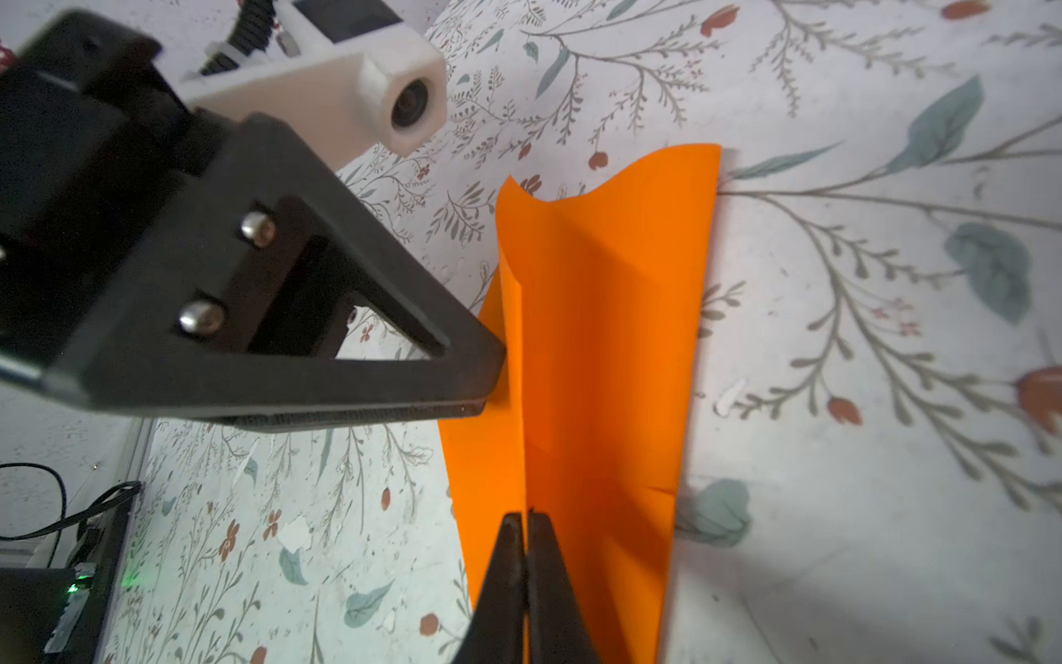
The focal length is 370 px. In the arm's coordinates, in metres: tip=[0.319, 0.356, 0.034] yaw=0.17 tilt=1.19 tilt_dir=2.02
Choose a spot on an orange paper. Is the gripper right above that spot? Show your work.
Orange paper: pixel (569, 448)
Where the gripper would land: (557, 543)
Offset right in the image: about 0.007 m
Offset up in the image: about 0.024 m
Image right, in the arm's axes = (cos(yaw), sin(yaw)) = (cos(0.17), sin(0.17)) = (0.986, 0.169)
Image up, in the arm's axes = (-sin(yaw), cos(yaw)) = (-0.169, 0.986)
Move = offset right * image right + offset up * image up = 0.007 * (0.986, 0.169) + 0.024 * (-0.169, 0.986) = (0.003, 0.025) m
New position = tip + move = (0.319, 0.356) + (0.003, 0.025) = (0.322, 0.381) m
Length of the move = sqrt(0.003^2 + 0.025^2) = 0.025 m
Lined up (within 0.02 m)? 0.025 >= 0.02, so no
